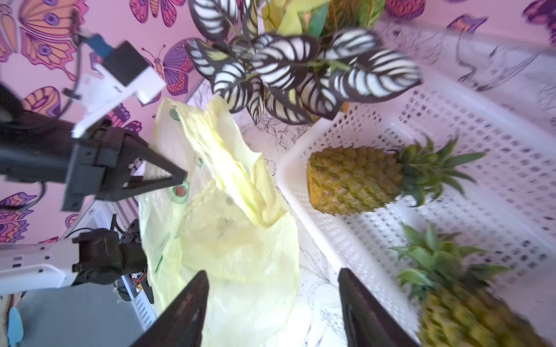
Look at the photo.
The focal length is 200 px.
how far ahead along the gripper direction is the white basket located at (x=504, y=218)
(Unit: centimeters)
16
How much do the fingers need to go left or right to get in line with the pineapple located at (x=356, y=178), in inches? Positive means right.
4
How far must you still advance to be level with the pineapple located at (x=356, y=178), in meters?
0.17
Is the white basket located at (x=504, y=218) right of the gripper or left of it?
right
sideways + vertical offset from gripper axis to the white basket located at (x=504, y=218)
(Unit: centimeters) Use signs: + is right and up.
[33, -9]
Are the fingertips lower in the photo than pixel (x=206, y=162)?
yes
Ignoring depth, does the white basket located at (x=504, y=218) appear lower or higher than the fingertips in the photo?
higher
